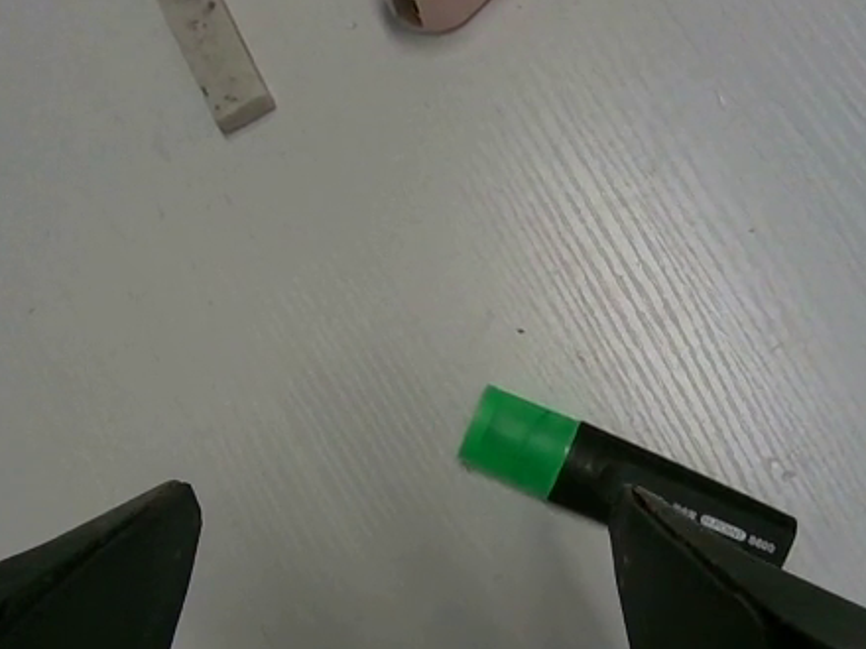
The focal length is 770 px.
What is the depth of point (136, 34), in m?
0.29
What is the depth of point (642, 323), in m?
0.25
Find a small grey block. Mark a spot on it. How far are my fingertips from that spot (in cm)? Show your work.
Where the fingertips would meet: at (402, 502), depth ≈ 14.9 cm
Small grey block: at (191, 6), depth ≈ 27.3 cm
Forward = object depth − fingertip depth = 27.3 − 14.9 = 12.4 cm
Right of the fingertips ≈ -8.1 cm
Down from the fingertips ≈ -16.3 cm
Distance = √(forward² + right² + down²) = √(12.4² + (-8.1)² + (-16.3)²) = 22.0 cm
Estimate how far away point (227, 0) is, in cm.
28.2
